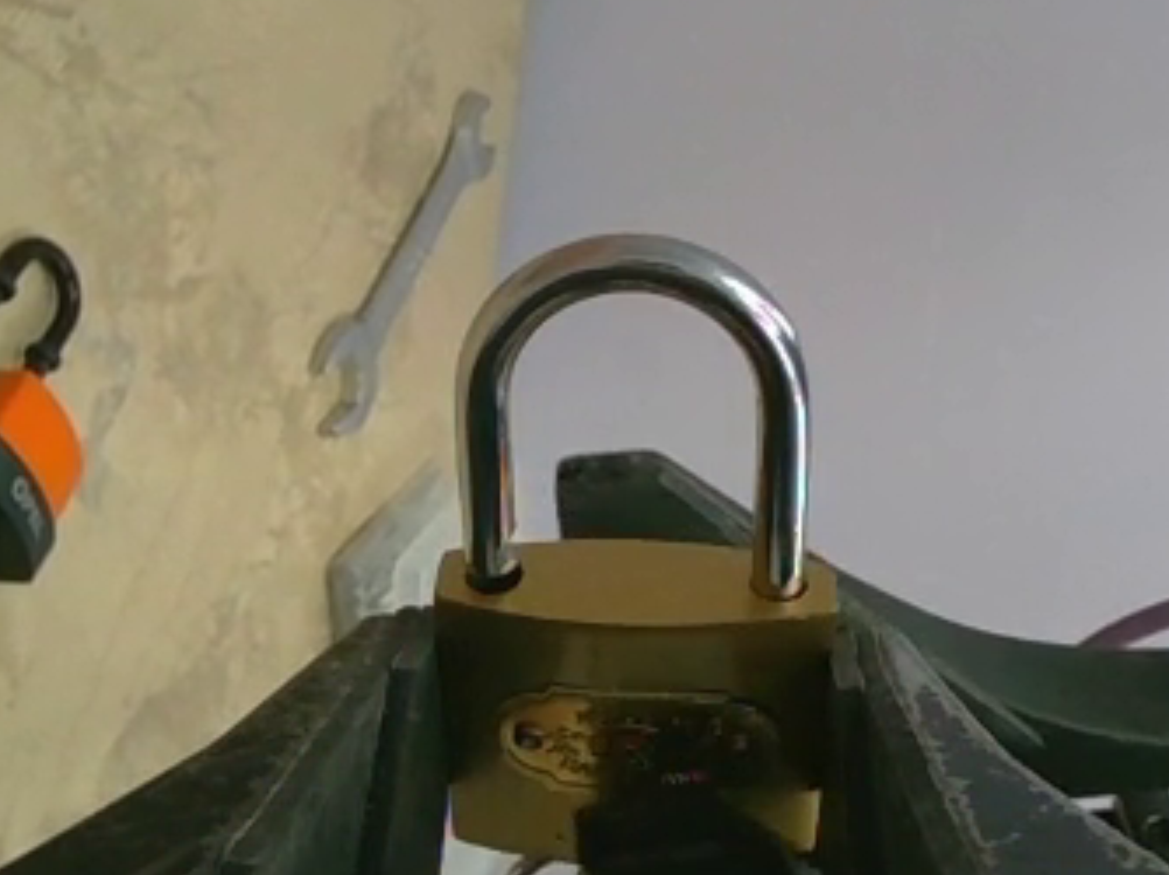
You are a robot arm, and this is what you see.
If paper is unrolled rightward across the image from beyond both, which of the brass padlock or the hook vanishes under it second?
the brass padlock
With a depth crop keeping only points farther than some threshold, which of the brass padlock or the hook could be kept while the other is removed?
the hook
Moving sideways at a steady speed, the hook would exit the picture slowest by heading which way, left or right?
right
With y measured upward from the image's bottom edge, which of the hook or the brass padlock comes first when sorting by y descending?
the hook
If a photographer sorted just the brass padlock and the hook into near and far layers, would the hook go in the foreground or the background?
the background
